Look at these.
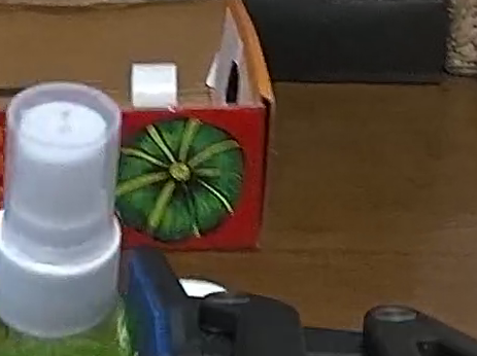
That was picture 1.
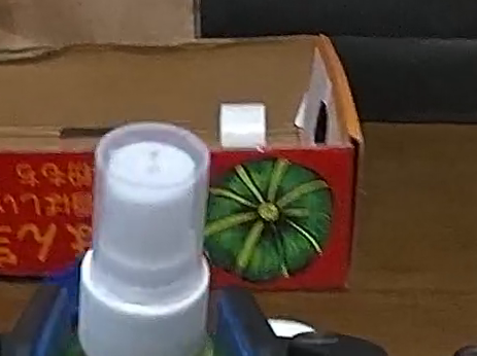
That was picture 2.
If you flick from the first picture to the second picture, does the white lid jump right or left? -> right
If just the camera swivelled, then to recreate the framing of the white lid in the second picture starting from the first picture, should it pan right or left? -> left
